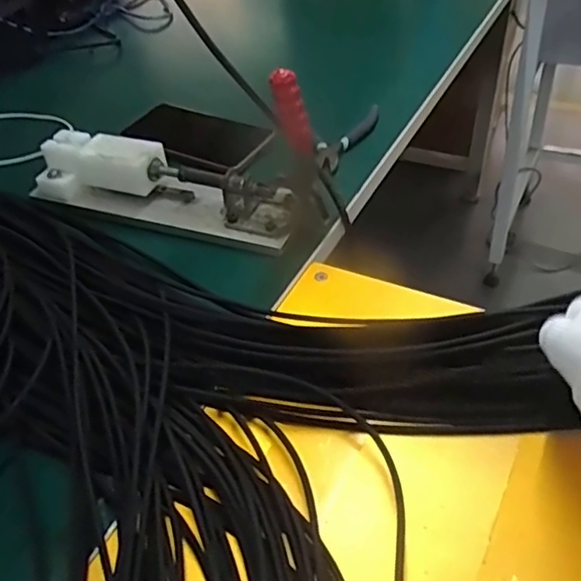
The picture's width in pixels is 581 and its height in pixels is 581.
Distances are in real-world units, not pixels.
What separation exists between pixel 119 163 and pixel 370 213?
1184 mm

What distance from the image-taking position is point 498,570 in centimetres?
30.1

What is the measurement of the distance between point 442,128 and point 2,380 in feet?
4.666

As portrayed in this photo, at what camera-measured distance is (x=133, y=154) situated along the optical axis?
20.43 inches

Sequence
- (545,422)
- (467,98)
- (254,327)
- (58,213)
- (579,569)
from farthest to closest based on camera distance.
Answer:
1. (467,98)
2. (58,213)
3. (254,327)
4. (545,422)
5. (579,569)

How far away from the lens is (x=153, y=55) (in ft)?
3.017

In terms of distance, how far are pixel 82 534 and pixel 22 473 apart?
0.204 feet

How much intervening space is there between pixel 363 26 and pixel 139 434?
4.583 ft

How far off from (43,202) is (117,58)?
0.377 m

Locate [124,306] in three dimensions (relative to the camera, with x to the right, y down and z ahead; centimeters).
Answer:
(-11.8, 1.1, 42.6)

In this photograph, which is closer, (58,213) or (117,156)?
(117,156)

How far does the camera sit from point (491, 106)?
5.131 feet

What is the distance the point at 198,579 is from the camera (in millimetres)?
303

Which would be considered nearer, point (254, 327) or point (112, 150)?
point (254, 327)

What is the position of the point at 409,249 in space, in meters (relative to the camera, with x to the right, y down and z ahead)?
(0.336, -0.116, 1.705)

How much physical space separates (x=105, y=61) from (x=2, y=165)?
0.303m

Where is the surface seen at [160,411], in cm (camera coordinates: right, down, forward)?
(-7.7, 7.1, 35.4)

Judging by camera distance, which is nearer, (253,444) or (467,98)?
(253,444)

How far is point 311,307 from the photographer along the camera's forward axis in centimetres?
43.6

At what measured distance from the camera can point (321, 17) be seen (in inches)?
60.70

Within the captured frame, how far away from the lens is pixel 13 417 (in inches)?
14.20

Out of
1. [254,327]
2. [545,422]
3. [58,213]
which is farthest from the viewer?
[58,213]

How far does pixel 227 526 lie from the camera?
1.046ft
